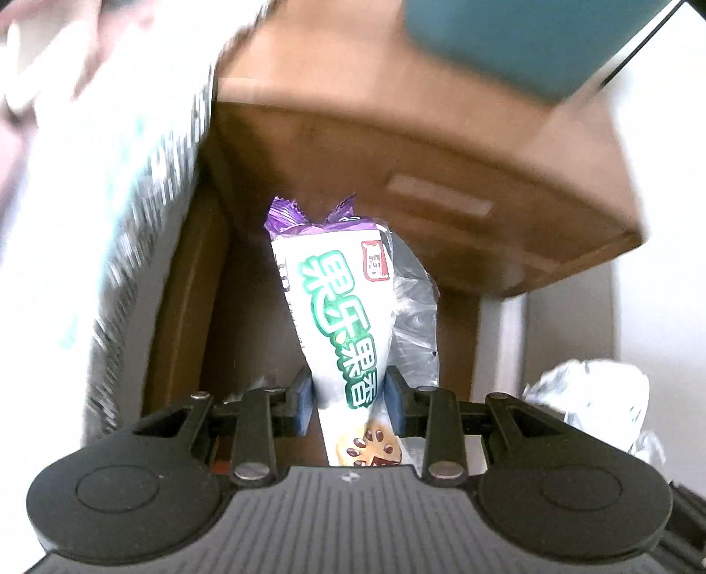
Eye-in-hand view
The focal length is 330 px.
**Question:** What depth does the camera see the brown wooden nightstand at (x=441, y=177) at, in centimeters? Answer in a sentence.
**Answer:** From where the picture was taken, the brown wooden nightstand at (x=441, y=177) is about 29.2 cm away.

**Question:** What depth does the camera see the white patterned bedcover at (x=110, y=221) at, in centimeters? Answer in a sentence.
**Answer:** From where the picture was taken, the white patterned bedcover at (x=110, y=221) is about 16.8 cm away.

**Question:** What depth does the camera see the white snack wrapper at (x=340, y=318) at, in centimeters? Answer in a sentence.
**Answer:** From where the picture was taken, the white snack wrapper at (x=340, y=318) is about 14.0 cm away.

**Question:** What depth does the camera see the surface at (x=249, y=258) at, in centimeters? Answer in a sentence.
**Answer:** From where the picture was taken, the surface at (x=249, y=258) is about 66.1 cm away.

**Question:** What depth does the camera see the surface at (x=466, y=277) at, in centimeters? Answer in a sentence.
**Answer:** From where the picture was taken, the surface at (x=466, y=277) is about 55.0 cm away.

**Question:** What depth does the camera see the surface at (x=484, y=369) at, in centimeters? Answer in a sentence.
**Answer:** From where the picture was taken, the surface at (x=484, y=369) is about 67.0 cm away.

